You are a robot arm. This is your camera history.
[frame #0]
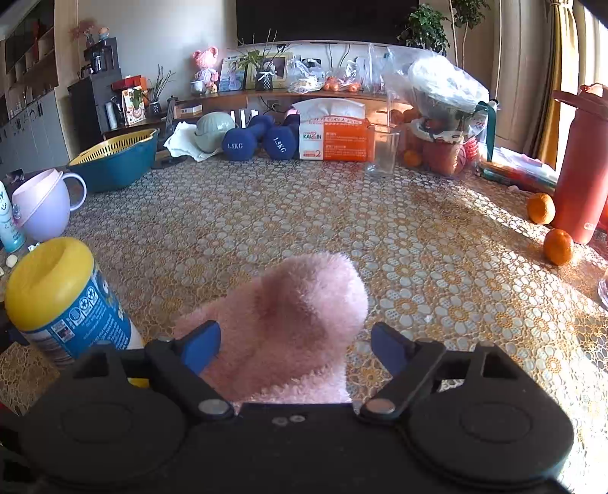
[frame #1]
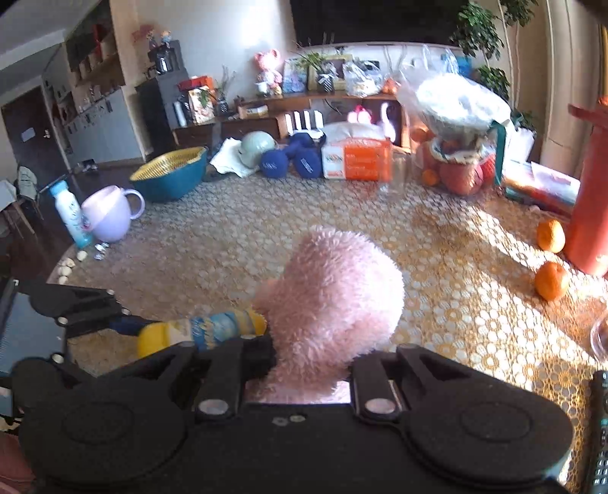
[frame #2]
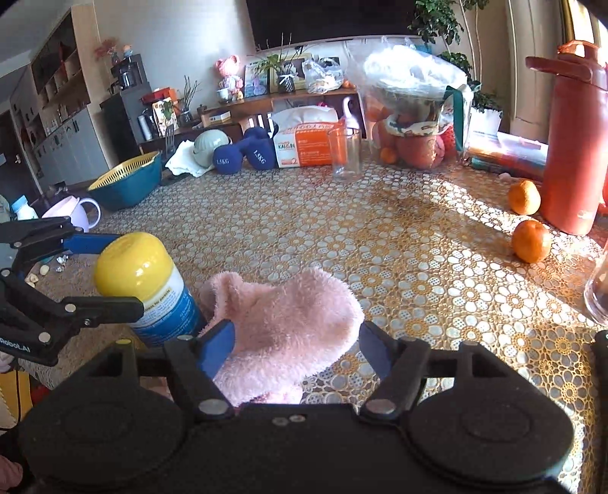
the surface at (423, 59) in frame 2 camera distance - 340 millimetres
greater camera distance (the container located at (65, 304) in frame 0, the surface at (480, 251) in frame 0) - The surface at (480, 251) in frame 0
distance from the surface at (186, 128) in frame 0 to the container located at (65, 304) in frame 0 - 555 millimetres
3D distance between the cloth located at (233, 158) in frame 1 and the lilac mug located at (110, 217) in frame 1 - 318 millimetres
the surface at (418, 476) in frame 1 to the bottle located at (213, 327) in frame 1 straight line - 190 millimetres
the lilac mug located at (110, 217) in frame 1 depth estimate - 435 millimetres
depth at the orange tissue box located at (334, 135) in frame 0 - 440 millimetres
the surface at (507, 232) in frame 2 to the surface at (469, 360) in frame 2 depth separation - 208 millimetres
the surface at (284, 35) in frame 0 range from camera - 1412 millimetres
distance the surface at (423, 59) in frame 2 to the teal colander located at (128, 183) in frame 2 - 588 millimetres
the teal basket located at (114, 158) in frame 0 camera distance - 367 millimetres
